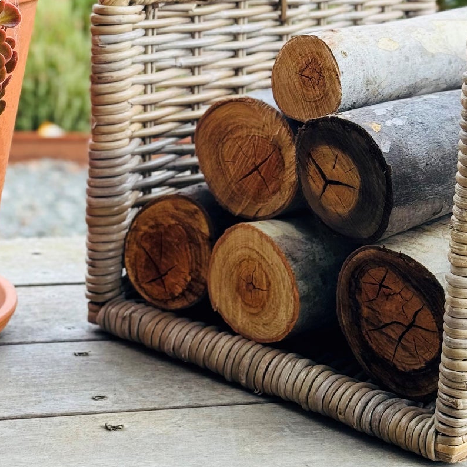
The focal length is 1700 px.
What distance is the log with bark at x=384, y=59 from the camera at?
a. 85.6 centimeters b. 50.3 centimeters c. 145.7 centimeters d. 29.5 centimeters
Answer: c.
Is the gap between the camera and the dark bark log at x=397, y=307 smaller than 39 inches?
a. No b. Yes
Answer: a.
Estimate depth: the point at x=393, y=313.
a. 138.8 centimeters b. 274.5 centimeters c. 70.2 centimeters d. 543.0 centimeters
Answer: a.
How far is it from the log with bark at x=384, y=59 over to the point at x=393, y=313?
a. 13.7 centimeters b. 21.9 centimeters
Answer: b.
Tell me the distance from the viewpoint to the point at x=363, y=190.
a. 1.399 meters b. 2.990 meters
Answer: a.
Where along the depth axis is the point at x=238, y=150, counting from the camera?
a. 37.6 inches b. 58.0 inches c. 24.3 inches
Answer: b.
